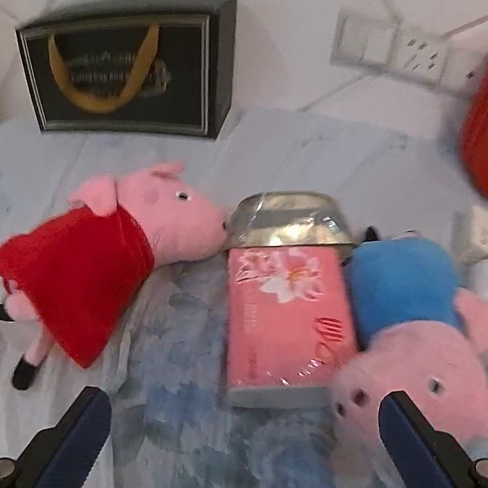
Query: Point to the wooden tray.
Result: I can't answer that: there isn't a wooden tray in the photo.
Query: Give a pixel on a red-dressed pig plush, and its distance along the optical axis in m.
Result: (100, 270), 0.252 m
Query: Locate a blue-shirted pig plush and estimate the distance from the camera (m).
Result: (417, 342), 0.201 m
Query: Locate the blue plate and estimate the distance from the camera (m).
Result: I don't see a blue plate.
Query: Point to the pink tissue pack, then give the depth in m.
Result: (286, 319), 0.241 m
